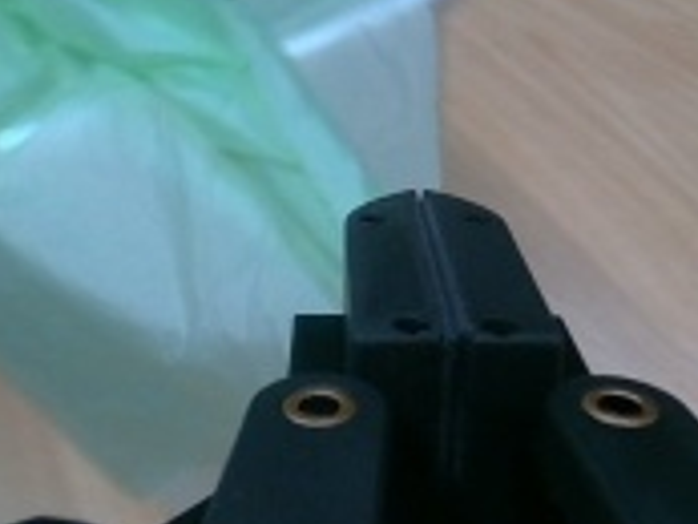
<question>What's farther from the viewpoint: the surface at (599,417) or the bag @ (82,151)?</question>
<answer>the bag @ (82,151)</answer>
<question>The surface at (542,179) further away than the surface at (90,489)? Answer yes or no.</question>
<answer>yes</answer>
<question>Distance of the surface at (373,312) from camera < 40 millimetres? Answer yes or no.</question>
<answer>no</answer>
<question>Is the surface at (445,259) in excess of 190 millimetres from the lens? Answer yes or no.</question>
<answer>no</answer>
